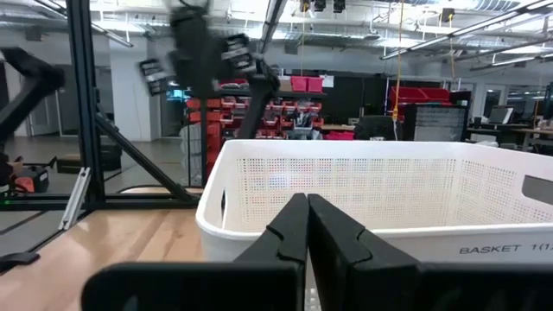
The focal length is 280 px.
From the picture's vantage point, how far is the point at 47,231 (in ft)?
1.814

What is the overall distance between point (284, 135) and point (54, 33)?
409.1 cm

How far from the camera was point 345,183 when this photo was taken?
399 mm

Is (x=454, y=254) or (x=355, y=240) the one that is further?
(x=454, y=254)

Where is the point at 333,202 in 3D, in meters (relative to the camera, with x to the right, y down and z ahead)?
(0.079, 0.065, 0.403)

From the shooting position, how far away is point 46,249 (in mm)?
489

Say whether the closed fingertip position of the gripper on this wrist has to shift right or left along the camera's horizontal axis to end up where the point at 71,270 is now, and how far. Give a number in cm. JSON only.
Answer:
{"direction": "left", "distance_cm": 33.3}

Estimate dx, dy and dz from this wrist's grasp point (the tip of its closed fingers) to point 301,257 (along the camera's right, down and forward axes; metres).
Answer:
(-0.005, 0.003, -0.049)

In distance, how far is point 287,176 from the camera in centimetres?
39.5

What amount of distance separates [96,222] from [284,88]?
1.675m

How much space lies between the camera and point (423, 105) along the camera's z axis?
2.100 metres

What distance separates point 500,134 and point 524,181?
3417 millimetres

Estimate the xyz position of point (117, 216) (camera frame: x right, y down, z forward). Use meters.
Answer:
(-0.369, 0.136, 0.638)

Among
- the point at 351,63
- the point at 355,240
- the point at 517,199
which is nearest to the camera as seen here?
the point at 355,240

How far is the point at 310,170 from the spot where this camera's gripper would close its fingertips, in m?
0.287

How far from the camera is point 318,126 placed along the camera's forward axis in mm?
2146

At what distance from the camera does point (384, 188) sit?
0.404 meters

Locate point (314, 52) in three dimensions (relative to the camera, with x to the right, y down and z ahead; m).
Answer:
(0.559, -1.586, 4.228)

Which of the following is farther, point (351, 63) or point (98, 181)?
point (351, 63)

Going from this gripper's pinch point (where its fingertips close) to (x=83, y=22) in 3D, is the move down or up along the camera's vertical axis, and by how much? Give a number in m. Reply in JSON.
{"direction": "up", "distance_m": 0.308}

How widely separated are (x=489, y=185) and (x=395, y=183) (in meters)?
0.118

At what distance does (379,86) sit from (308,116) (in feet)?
6.867

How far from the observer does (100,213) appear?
645 millimetres

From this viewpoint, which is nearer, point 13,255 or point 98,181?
point 13,255

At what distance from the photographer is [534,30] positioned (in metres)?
3.909

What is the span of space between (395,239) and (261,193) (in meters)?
0.291

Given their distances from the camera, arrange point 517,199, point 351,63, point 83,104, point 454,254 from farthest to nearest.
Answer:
point 351,63 → point 83,104 → point 517,199 → point 454,254
